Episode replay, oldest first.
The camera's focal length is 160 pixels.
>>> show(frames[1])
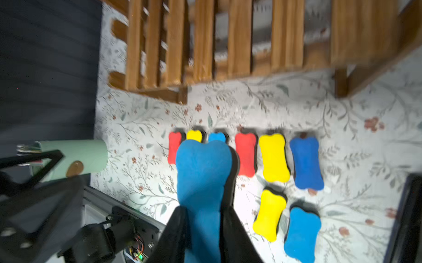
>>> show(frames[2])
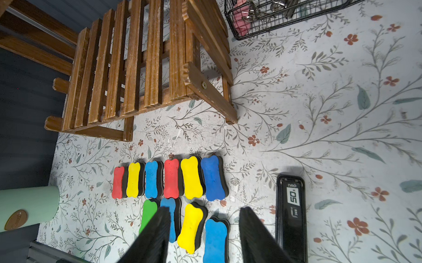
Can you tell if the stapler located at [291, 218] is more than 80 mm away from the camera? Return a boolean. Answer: True
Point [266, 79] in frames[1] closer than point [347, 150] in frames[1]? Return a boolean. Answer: False
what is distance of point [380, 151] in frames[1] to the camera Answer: Along the camera's viewing axis, point [380, 151] in frames[1] is 212 mm out.
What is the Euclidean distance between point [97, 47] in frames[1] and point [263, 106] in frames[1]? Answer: The segment joining point [97, 47] in frames[1] and point [263, 106] in frames[1] has a length of 670 mm.
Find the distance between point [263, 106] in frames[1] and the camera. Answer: The distance from the camera to point [263, 106] in frames[1] is 282 mm.
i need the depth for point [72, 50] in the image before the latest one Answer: By my estimate, point [72, 50] in the image before the latest one is 519 mm from the camera.
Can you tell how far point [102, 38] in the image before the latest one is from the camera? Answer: Point [102, 38] in the image before the latest one sits 560 mm from the camera.
